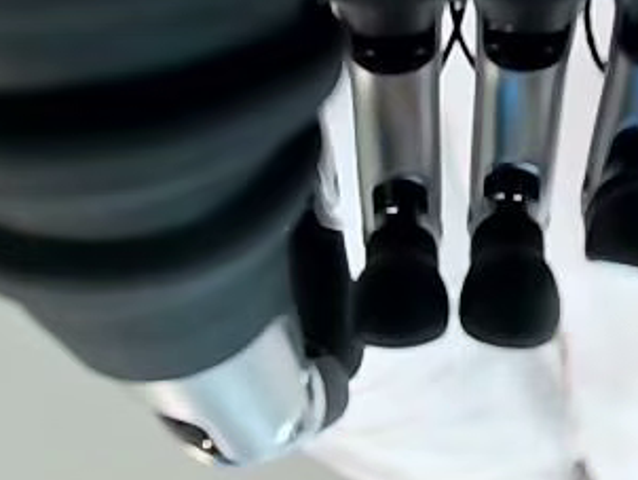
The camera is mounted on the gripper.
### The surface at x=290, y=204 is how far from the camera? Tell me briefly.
The surface at x=290, y=204 sits about 8.1 cm away.

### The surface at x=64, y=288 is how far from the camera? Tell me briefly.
The surface at x=64, y=288 sits about 7.6 cm away.

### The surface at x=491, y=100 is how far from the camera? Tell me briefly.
The surface at x=491, y=100 sits about 12.1 cm away.

